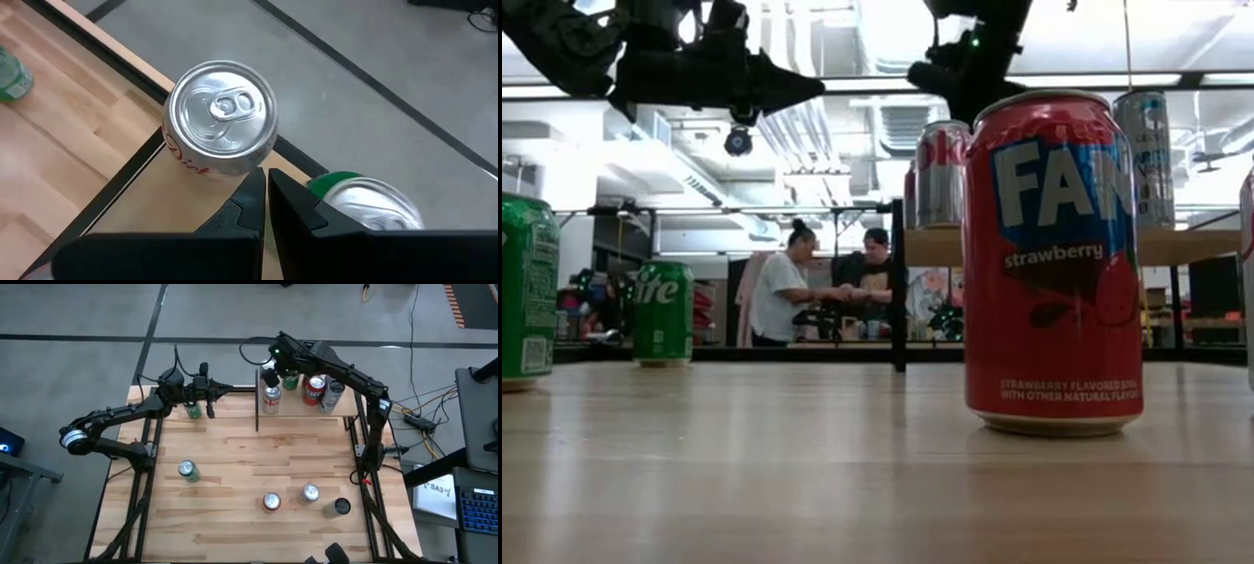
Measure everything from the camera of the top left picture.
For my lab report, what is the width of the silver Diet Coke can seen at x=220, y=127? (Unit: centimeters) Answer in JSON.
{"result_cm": 5.6}

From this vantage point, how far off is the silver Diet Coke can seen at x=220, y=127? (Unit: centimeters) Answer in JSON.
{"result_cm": 12.3}

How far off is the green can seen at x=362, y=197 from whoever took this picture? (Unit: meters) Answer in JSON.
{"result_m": 0.125}

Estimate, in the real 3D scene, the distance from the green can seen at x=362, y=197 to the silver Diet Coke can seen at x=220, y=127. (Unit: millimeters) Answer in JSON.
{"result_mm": 78}

